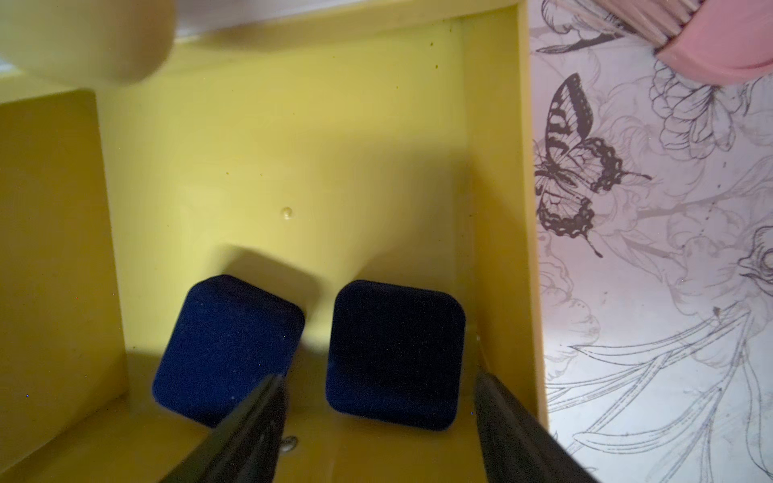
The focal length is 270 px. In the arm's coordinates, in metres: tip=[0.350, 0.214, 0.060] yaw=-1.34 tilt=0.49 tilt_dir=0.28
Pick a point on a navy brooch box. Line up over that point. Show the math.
Navy brooch box: at (394, 355)
Going straight down, the gripper lands at: (383, 359)
Gap right in the image ≈ 0.005 m
Gap up in the image ≈ 0.001 m
Image right, in the arm's axes = (cos(yaw), sin(yaw)) = (cos(-1.34), sin(-1.34)) = (0.229, -0.973)
Image up, in the arm's axes = (-sin(yaw), cos(yaw)) = (0.973, 0.229)
Move = gap right × image right + gap up × image up = 0.005 × (0.229, -0.973) + 0.001 × (0.973, 0.229) = (0.002, -0.005) m
Goal = tip + move = (0.350, 0.214) + (0.002, -0.005) = (0.352, 0.209) m
Length of the move = √(0.002² + (-0.005)²) = 0.005 m
Lined up already (within 0.02 m)? 0.005 < 0.02, so yes
